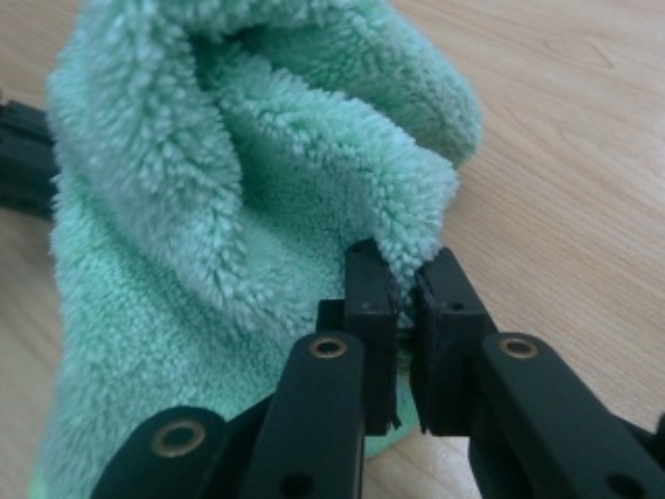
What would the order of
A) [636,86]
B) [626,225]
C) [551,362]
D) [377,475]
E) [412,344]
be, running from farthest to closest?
[636,86], [626,225], [377,475], [412,344], [551,362]

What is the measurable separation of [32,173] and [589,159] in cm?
17.8

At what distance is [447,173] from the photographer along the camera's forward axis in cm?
11.0

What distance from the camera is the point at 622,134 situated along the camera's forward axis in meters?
0.167

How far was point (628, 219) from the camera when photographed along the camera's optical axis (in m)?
0.146

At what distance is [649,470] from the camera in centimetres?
4.6

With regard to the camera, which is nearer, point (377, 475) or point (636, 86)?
point (377, 475)

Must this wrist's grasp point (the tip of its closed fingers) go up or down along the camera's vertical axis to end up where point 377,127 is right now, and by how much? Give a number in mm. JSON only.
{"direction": "up", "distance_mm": 32}

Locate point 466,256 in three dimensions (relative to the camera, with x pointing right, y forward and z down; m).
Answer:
(0.044, 0.146, 0.002)

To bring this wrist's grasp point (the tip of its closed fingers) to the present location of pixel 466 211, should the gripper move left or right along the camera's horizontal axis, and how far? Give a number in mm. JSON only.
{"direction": "right", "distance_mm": 32}

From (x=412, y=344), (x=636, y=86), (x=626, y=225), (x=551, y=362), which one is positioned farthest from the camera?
(x=636, y=86)

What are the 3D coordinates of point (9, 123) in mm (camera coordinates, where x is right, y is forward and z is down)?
(-93, 134, -36)

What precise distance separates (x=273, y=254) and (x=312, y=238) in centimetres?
1.0

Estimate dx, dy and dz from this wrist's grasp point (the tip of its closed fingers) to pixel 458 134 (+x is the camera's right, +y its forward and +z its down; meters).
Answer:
(0.021, 0.016, -0.039)

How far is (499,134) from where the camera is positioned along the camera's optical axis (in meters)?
0.173

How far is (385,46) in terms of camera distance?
3.78 inches

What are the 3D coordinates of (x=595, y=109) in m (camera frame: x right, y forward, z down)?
(0.106, 0.176, -0.057)

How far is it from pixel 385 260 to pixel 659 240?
0.107 meters

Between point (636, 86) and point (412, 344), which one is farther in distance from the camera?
point (636, 86)

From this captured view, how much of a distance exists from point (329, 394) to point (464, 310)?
0.028 m

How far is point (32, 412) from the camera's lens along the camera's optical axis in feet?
0.437

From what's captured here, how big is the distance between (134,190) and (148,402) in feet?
0.140

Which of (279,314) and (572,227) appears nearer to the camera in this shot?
(279,314)

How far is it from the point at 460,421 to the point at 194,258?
0.060 m

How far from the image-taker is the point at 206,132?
9.3cm

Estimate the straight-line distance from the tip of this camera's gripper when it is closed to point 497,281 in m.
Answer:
0.046

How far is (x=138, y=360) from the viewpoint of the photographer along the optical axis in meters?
0.094
